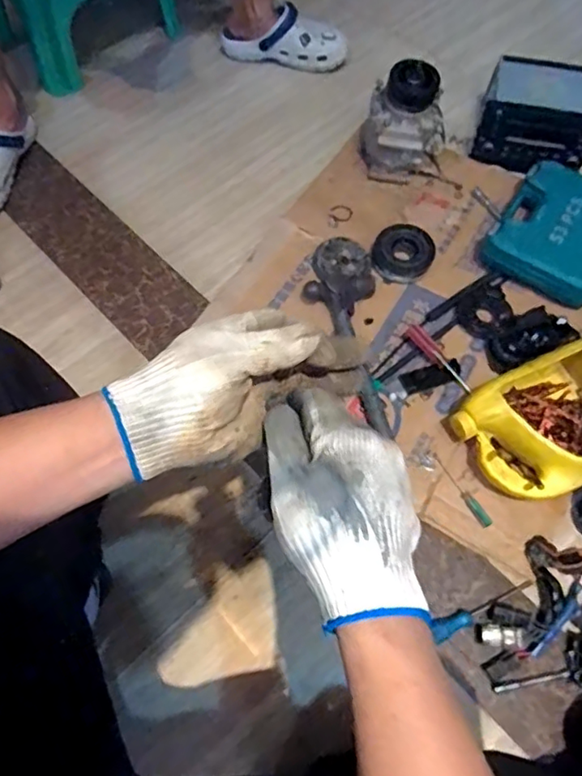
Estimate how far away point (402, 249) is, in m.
0.955
